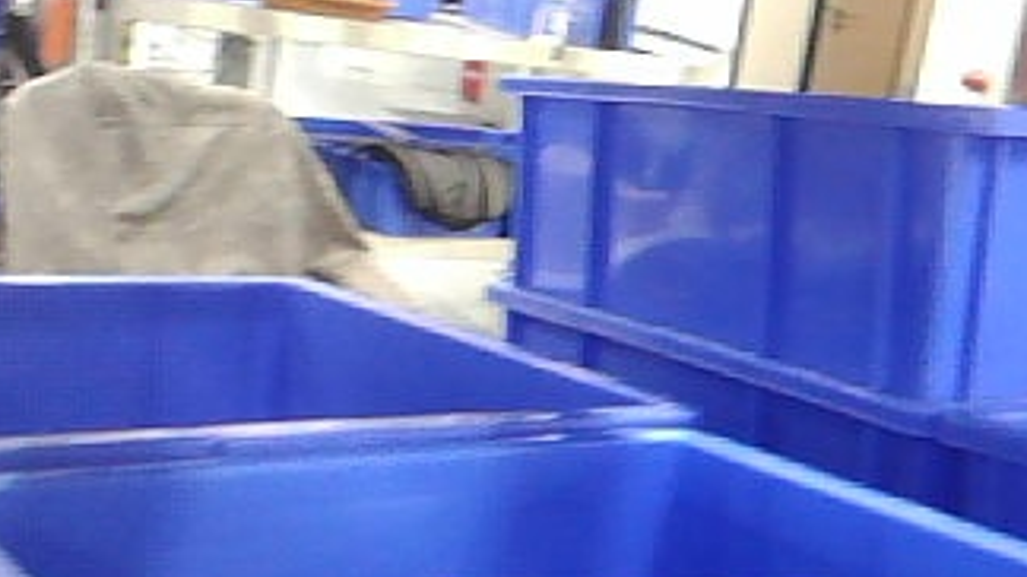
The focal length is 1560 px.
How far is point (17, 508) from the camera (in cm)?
51.0
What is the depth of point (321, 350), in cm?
93.4
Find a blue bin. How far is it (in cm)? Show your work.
Pixel: (920, 252)
Edge pixels: (901, 396), (919, 105)
Apparent size = sqrt((919 - 901)^2 + (396 - 105)^2) = 292 px
Real size ≈ 15.0 cm
Distance = focal length * real size / apparent size = 1560 * 15.0 / 292 = 80.1 cm
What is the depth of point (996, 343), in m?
0.811
